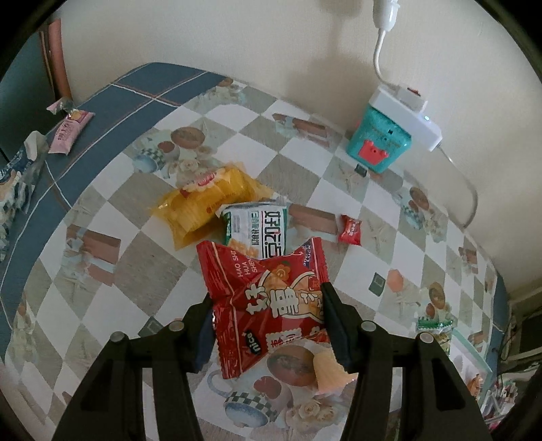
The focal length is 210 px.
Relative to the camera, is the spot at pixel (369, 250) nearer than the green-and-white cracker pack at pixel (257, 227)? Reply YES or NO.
NO.
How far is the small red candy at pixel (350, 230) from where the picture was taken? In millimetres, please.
It's about 220 millimetres away.
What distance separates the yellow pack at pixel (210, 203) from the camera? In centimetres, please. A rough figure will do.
About 17 centimetres from the camera.
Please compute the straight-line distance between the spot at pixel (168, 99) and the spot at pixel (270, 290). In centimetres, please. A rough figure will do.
About 36 centimetres apart.
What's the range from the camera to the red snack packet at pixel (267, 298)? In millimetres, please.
94 millimetres, roughly.
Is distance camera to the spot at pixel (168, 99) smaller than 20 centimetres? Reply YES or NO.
NO.
